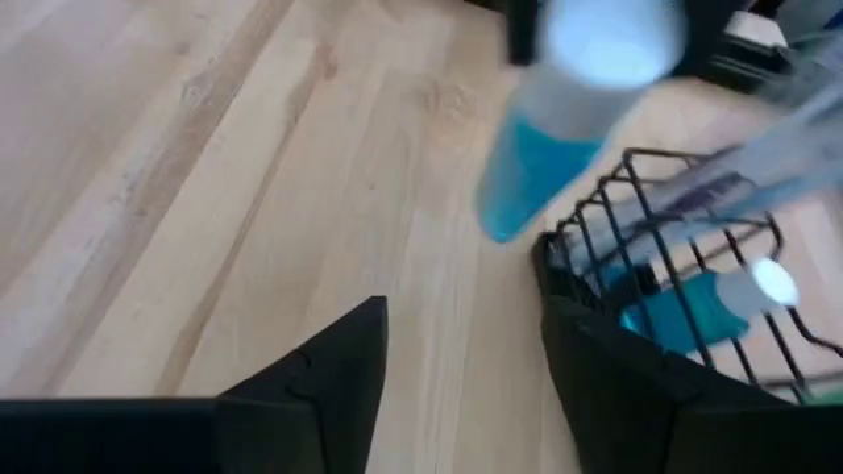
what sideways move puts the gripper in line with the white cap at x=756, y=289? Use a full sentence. The TCP must translate sideways to align with the white cap at x=756, y=289, by 5.3 in to the right.
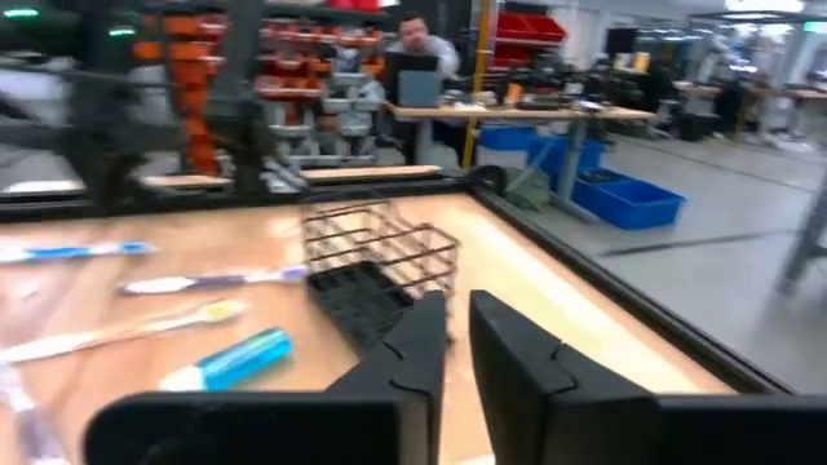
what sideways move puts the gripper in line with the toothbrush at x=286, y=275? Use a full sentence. The TCP must translate sideways to align with the toothbrush at x=286, y=275, by 6.0 in to the left.
